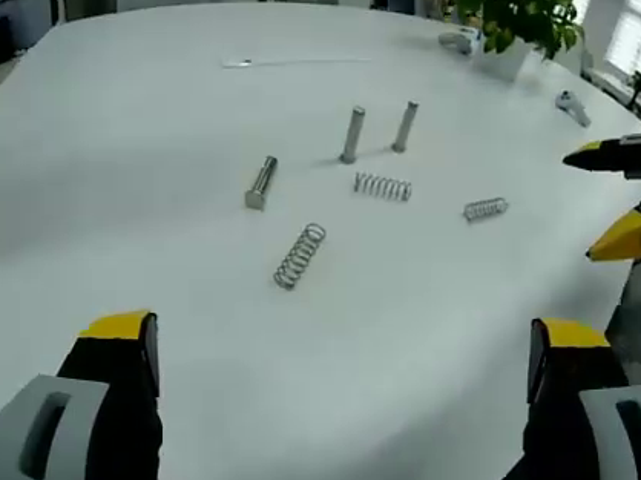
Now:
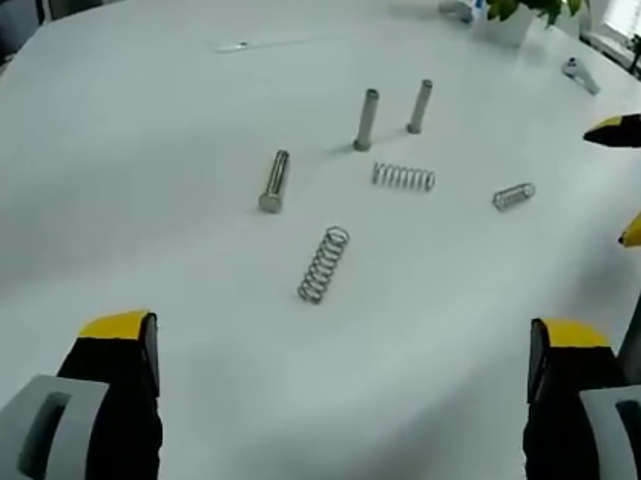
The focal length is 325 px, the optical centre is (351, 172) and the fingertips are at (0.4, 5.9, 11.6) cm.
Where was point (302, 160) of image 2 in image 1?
[289, 169]
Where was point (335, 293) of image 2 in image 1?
[308, 283]
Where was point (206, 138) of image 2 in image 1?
[202, 142]
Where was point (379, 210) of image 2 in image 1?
[359, 217]
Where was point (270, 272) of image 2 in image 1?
[249, 260]
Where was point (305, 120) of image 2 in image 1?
[297, 133]
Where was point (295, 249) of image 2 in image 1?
[274, 242]
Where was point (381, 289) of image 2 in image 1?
[352, 284]
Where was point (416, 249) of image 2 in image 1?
[389, 252]
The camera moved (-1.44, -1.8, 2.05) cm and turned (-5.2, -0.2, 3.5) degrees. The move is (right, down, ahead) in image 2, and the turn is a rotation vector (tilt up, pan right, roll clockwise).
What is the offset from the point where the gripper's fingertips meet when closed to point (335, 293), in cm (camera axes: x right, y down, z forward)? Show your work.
Match in image 1: (308, 283)
Lens distortion: small
Without the rotation = (308, 283) rotated by (5.2, 0.2, -3.5) degrees = (316, 253)
Disparity in y = 253 - 293 = -40 px
Pixels from centre = 253 - 172 = 81 px
Depth = (focal length × move down - pixels from centre × move ahead) / disparity = (325 × (-1.8) - 81 × 2.05) / (-40) = (-585 - 166.05) / (-40) = -751.05 / (-40) = 18.8 cm
Right of the camera ≈ -1.0 cm
Down from the camera ≈ 7.4 cm
Offset = (right, down, depth) - fingertips = (-1.0, 7.4, 18.8) - (0.4, 5.9, 11.6) = (-1.4, 1.5, 7.2) cm
Is that point where the fingertips would close? no
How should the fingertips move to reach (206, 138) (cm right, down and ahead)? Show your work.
Match in image 1: (202, 142)
Lens distortion: small
Without the rotation = (202, 142) rotated by (5.2, 0.2, -3.5) degrees = (199, 121)
Disparity in y = 121 - 138 = -17 px
Pixels from centre = 121 - 172 = -51 px
Depth = (focal length × move down - pixels from centre × move ahead) / disparity = (325 × (-1.8) - (-51) × 2.05) / (-17) = (-585 - (-104.55)) / (-17) = -480.45 / (-17) = 28.3 cm
Right of the camera ≈ -13.6 cm
Down from the camera ≈ -3.1 cm
Offset = (right, down, depth) - fingertips = (-13.6, -3.1, 28.3) - (0.4, 5.9, 11.6) = (-14.0, -9.0, 16.7) cm
Is that point where the fingertips would close? no
